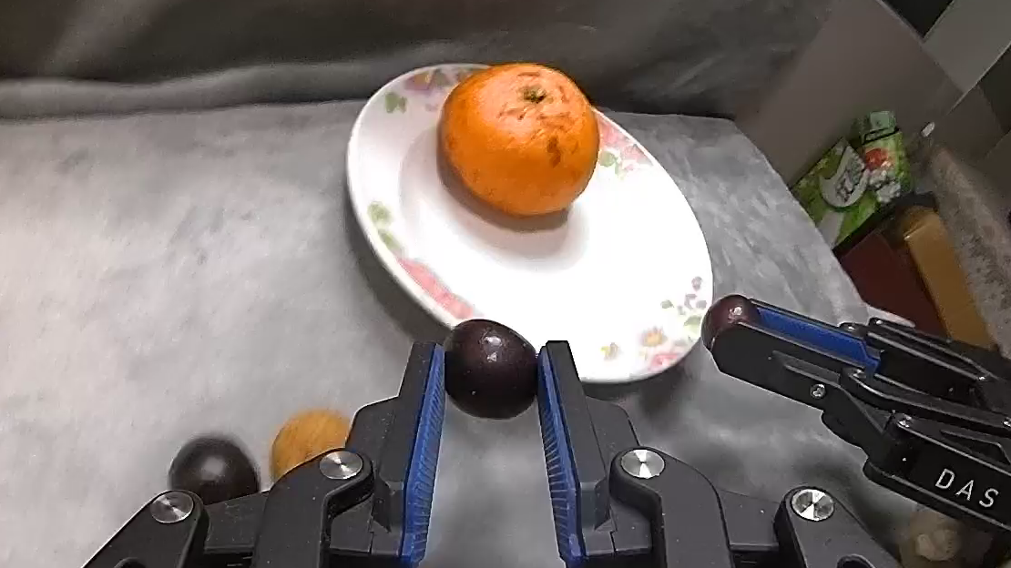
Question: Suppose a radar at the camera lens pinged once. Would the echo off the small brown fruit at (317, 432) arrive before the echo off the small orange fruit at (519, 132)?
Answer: yes

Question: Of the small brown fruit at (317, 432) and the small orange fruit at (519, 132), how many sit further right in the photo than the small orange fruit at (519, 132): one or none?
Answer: none

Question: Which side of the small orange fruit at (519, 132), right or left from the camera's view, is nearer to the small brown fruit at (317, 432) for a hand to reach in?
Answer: left

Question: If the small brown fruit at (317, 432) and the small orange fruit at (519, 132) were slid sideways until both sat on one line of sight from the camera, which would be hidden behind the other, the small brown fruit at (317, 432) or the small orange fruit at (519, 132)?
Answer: the small orange fruit

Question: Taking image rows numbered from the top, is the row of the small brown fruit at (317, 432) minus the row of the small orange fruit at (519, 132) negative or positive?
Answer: positive

